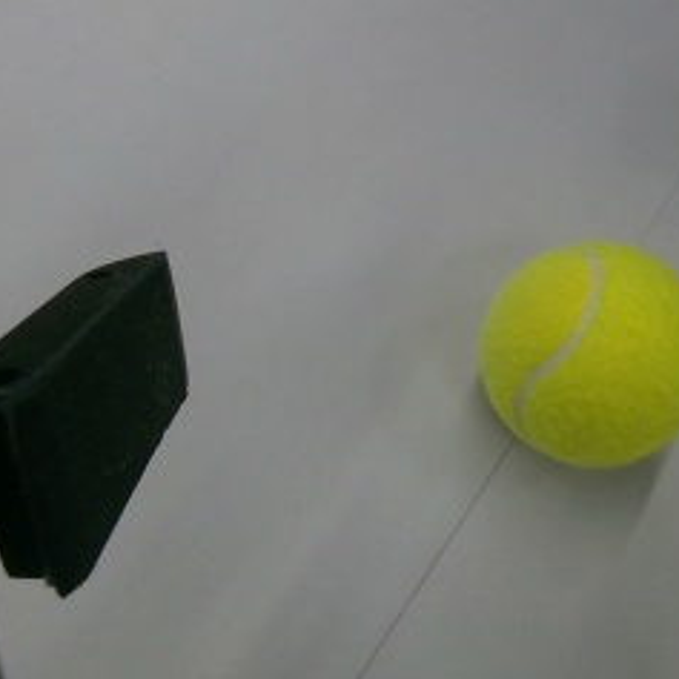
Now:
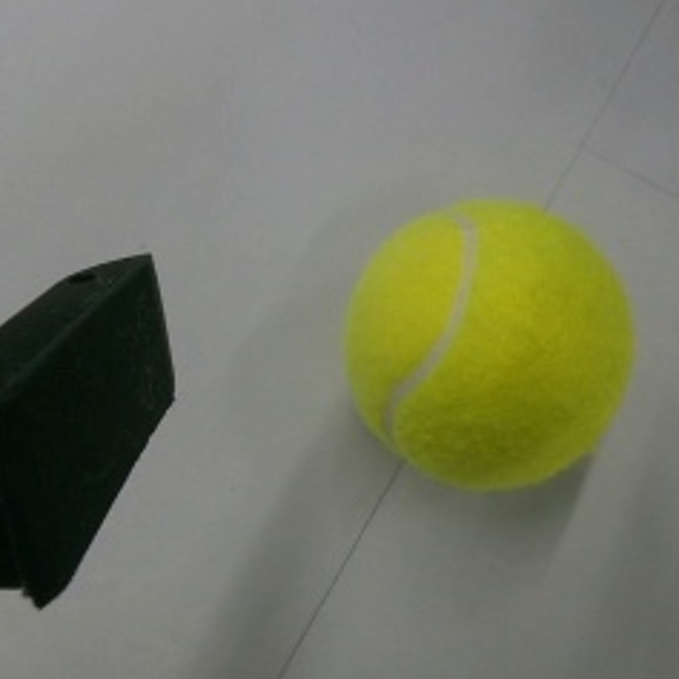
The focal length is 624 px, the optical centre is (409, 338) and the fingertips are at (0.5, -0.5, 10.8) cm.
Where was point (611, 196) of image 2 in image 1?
out of view
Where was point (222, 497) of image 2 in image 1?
[358, 464]
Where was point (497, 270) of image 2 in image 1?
[617, 289]
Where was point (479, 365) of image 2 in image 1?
[602, 356]
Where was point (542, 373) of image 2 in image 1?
[648, 366]
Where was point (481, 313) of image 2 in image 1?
[605, 318]
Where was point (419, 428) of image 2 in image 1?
[549, 403]
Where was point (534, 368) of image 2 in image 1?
[642, 361]
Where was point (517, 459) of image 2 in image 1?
[621, 434]
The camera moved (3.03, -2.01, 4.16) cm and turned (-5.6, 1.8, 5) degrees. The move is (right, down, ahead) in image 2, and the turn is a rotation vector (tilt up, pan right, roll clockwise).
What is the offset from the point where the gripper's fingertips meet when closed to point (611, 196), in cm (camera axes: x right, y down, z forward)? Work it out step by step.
In image 1: out of view, so can't triangulate
Depth by eye: about 20.5 cm
Right of the camera = (x - centre x) * depth / focal length = (611 - 409) * 20.5 / 624 = 6.6 cm
Down from the camera = (y - centre y) * depth / focal length = (196 - 338) * 20.5 / 624 = -4.7 cm
Offset = (right, down, depth) - fingertips = (6.6, -4.7, 20.5) - (0.5, -0.5, 10.8) = (6.1, -4.2, 9.7) cm
Between the fingers? no
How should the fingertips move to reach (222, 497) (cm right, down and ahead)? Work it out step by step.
In image 1: (358, 464)
Lens distortion: small
Without the rotation = (358, 464) rotated by (5.6, -1.8, -5) degrees = (348, 407)
Shift in x = 348 - 222 = 126 px
Pixels from centre = 348 - 409 = -61 px
Depth = (focal length * move right - pixels from centre * move ahead) / shift = (624 * 3.03 - (-61) * 4.16) / 126 = (1890.72 - (-253.76)) / 126 = 2144.48 / 126 = 17.0 cm
Right of the camera = (x - centre x) * depth / focal length = (222 - 409) * 17.0 / 624 = -5.1 cm
Down from the camera = (y - centre y) * depth / focal length = (497 - 338) * 17.0 / 624 = 4.3 cm
Offset = (right, down, depth) - fingertips = (-5.1, 4.3, 17.0) - (0.5, -0.5, 10.8) = (-5.6, 4.8, 6.2) cm
Between the fingers? no
